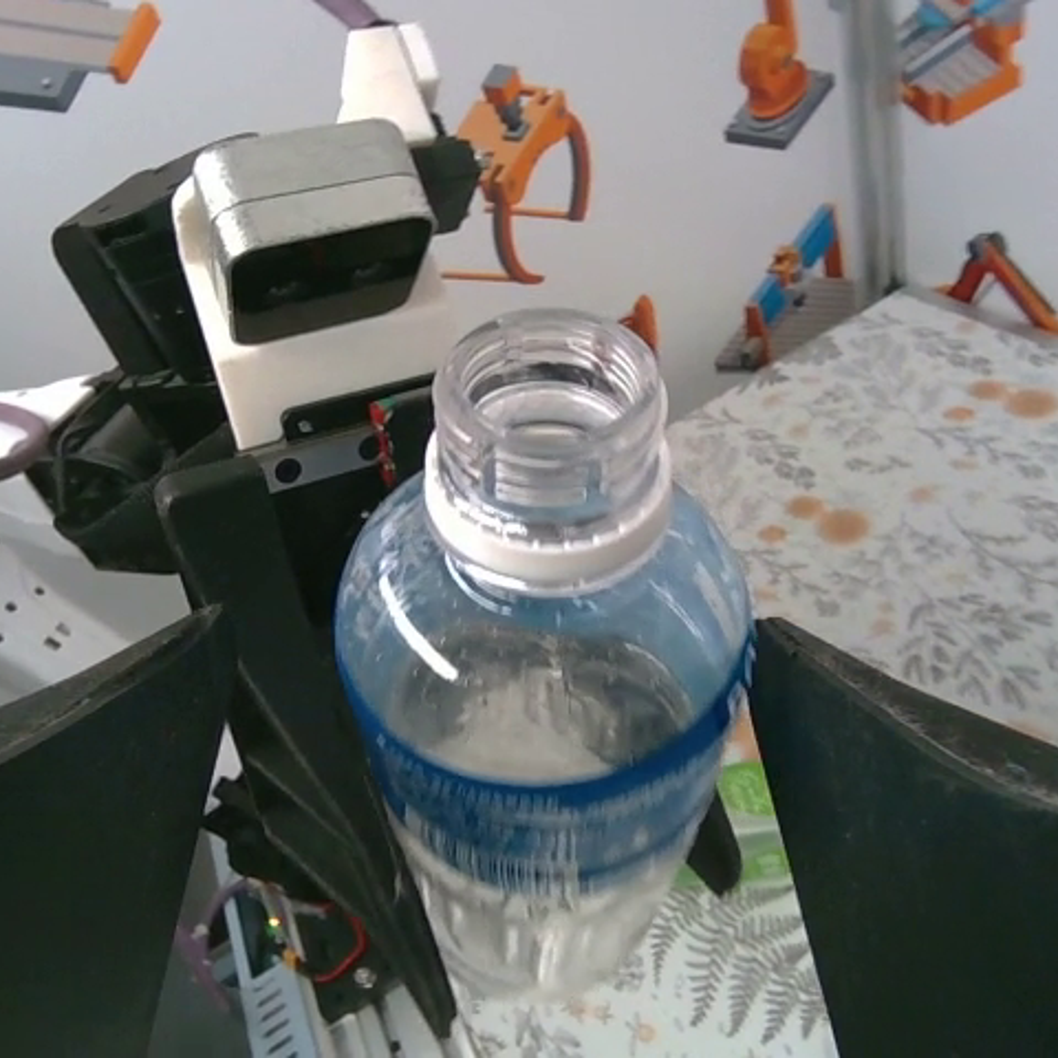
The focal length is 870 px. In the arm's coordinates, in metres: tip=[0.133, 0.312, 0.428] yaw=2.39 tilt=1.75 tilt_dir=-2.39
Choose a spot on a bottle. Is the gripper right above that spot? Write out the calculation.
Bottle: at (545, 627)
Spot straight below the gripper: (487, 636)
Error right in the picture ≈ 0.016 m
Error up in the picture ≈ -0.021 m
Picture right, in the arm's axes = (cos(yaw), sin(yaw)) = (cos(2.39), sin(2.39)) = (-0.731, 0.683)
Picture up, in the arm's axes = (-sin(yaw), cos(yaw)) = (-0.683, -0.731)
Move = error right × picture right + error up × picture up = 0.016 × (-0.731, 0.683) + (-0.021) × (-0.683, -0.731) = (0.003, 0.026) m
New position = tip + move = (0.133, 0.312) + (0.003, 0.026) = (0.136, 0.338) m
Length of the move = √(0.003² + 0.026²) = 0.026 m
Lined up (within 0.02 m)? 0.026 ≥ 0.02, so no
